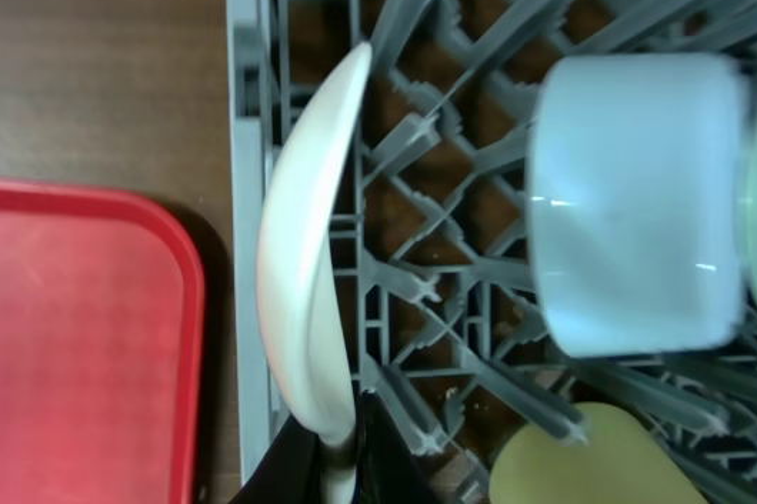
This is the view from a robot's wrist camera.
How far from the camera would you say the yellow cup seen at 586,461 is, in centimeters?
17.6 centimeters

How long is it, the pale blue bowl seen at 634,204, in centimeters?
10.2 centimeters

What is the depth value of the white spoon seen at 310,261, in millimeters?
74 millimeters

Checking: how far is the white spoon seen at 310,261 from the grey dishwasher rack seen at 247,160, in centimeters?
8.2 centimeters

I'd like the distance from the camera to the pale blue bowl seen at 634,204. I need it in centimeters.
13.9 centimeters

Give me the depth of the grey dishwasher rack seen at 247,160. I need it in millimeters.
146 millimeters

